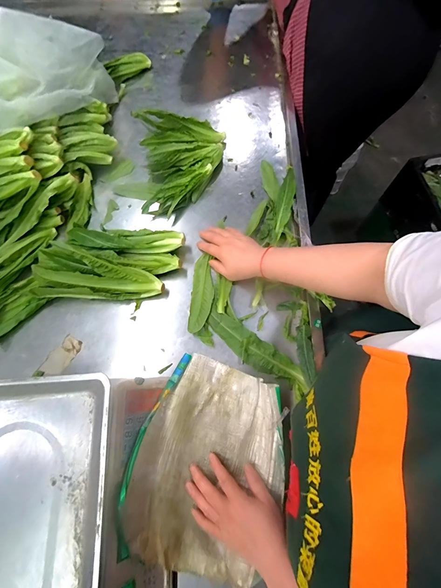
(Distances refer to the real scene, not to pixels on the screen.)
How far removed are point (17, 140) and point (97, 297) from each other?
31.0cm

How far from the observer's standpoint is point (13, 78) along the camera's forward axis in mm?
503

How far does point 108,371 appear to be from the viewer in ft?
1.589

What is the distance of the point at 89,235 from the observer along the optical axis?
52.1cm

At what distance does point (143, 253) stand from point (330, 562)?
0.480m

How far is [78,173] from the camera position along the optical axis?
0.609m

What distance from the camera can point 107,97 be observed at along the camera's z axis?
677 mm

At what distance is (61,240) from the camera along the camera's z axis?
0.581 m

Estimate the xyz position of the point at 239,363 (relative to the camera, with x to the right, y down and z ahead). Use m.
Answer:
(0.034, 0.124, 0.483)

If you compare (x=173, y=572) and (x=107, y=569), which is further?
(x=173, y=572)

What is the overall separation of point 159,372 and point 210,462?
0.545 ft

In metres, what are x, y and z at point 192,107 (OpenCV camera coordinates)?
(-0.075, -0.492, 0.714)

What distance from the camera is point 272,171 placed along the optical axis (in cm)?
60.4

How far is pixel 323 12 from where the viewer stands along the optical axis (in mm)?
558

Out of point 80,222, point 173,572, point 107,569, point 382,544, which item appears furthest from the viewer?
point 80,222

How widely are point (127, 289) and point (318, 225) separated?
51.04 inches

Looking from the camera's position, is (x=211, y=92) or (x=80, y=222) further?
(x=211, y=92)

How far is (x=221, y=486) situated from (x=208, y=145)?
2.196 ft

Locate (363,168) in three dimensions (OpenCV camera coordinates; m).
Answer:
(0.836, -0.735, 1.580)

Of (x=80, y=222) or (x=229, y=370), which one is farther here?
(x=80, y=222)

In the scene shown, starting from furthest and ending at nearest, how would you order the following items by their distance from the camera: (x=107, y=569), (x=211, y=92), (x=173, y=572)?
(x=211, y=92) → (x=173, y=572) → (x=107, y=569)

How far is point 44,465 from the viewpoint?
1.233 feet

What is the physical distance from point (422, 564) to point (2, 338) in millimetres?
651
